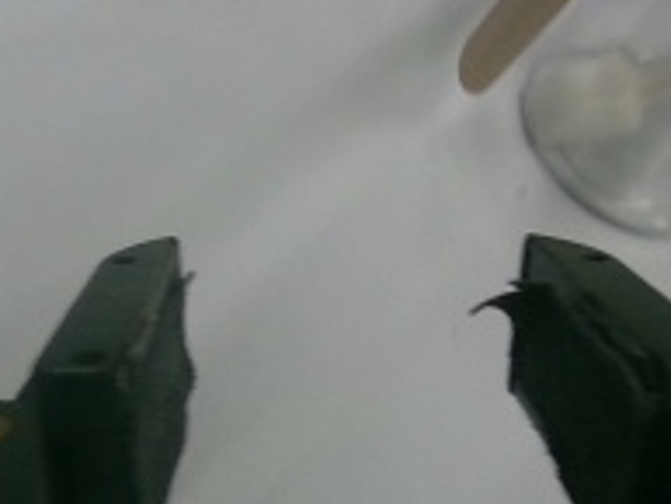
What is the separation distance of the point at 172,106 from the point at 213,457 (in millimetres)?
99

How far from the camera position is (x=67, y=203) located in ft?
0.618

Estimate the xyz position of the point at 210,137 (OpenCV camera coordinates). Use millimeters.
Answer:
(-35, -32, 211)

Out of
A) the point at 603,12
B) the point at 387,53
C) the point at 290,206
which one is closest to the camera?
the point at 290,206

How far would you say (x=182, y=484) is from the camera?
0.165 metres

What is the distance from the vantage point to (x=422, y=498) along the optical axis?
0.181m

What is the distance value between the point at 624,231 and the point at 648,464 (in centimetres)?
17.8

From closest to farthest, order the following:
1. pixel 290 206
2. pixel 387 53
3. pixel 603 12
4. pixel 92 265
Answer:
pixel 92 265, pixel 290 206, pixel 387 53, pixel 603 12

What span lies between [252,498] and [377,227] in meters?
0.084

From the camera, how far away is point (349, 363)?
7.57 inches

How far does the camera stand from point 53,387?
74mm

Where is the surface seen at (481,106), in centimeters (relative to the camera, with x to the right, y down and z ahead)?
(4.6, -4.6, 24.9)

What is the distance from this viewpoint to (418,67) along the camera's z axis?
0.815 ft

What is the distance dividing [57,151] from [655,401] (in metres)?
0.163

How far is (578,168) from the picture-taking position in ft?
0.817

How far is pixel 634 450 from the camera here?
0.077 meters

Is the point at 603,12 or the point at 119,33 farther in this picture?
the point at 603,12

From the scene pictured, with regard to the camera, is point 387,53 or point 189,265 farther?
point 387,53

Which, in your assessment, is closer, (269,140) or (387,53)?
(269,140)

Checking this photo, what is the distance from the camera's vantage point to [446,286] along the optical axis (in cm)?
21.2

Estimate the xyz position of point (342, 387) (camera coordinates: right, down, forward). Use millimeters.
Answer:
(2, 34, 188)

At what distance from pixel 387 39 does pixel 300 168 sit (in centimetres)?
6.2

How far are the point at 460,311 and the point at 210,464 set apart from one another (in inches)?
3.22
